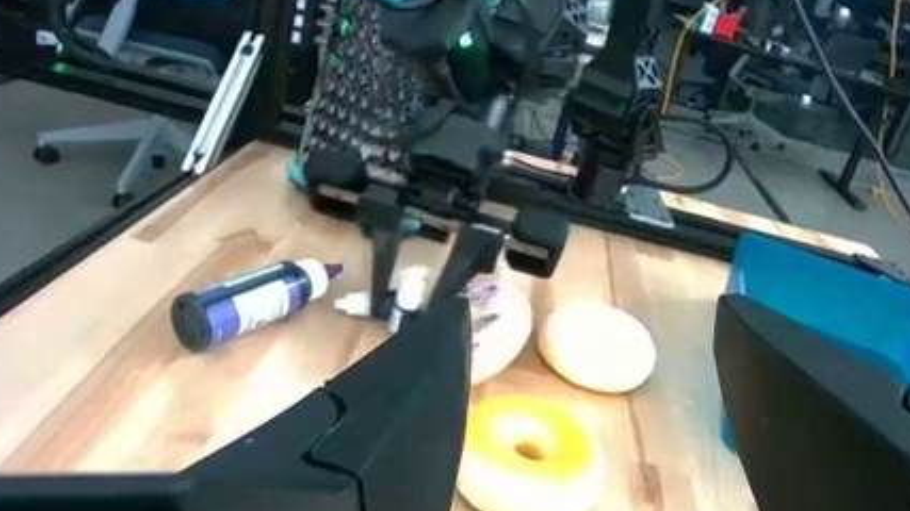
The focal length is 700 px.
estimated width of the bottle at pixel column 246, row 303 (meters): 0.032
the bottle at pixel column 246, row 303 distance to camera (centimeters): 40.6
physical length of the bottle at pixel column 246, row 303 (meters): 0.113
